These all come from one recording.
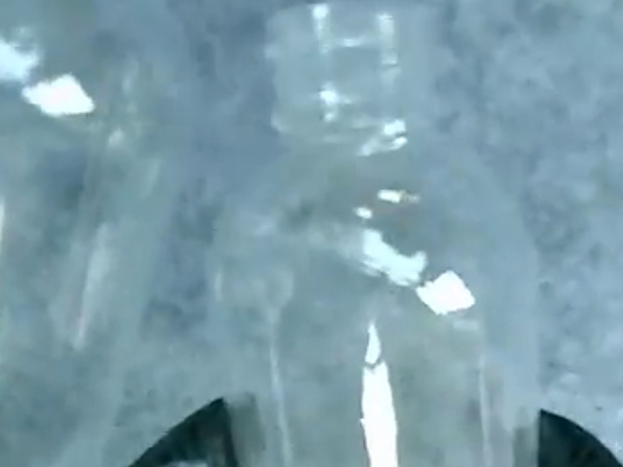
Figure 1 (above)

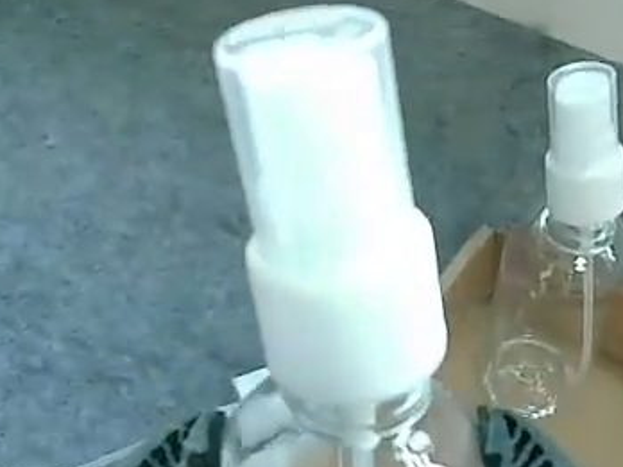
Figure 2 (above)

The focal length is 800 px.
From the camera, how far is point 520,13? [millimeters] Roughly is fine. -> 454 mm.
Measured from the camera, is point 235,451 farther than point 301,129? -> Yes.
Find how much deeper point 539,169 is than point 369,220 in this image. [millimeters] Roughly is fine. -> 296 mm.
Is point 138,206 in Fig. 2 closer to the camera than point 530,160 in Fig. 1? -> No.
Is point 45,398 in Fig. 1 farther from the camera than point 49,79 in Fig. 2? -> No.
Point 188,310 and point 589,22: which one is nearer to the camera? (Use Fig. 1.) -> Point 589,22.
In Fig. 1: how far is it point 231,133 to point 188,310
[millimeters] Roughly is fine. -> 29 mm.
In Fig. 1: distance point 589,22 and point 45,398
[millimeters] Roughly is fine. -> 101 mm.
